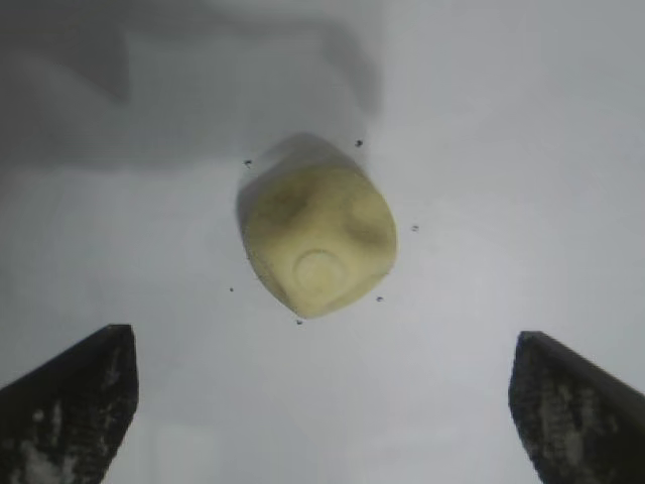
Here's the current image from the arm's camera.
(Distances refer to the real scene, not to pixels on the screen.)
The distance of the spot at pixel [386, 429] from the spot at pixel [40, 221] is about 19 cm.
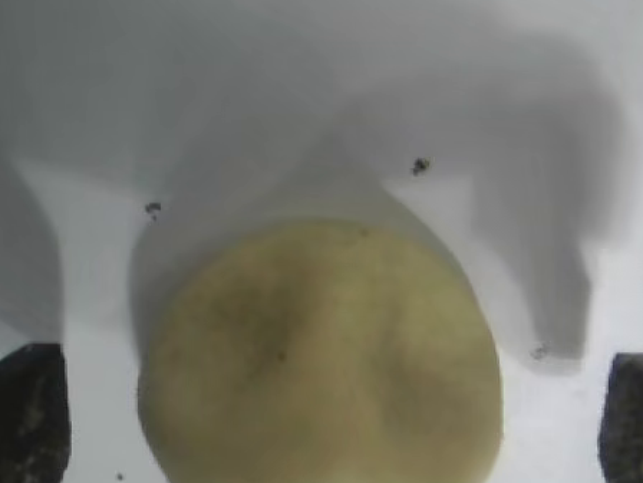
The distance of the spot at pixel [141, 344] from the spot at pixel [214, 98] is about 5 cm.
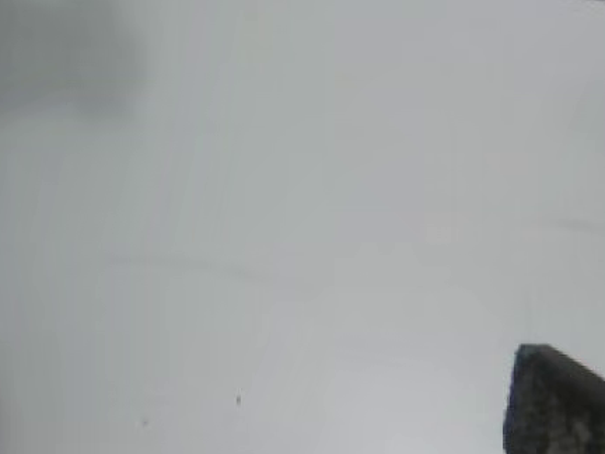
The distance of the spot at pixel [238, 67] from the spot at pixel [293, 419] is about 19 cm.
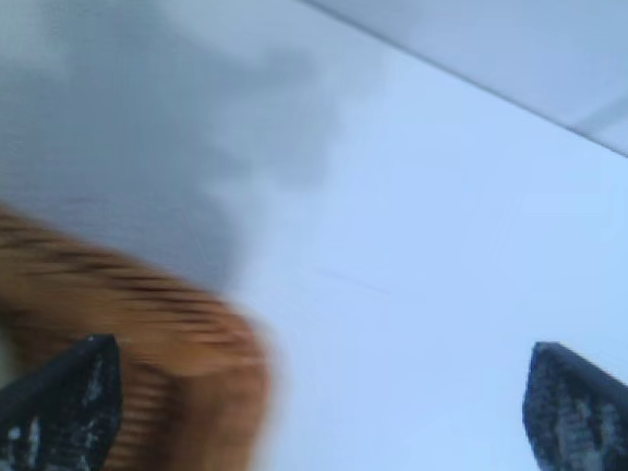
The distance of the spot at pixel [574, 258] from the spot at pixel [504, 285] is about 4 cm.
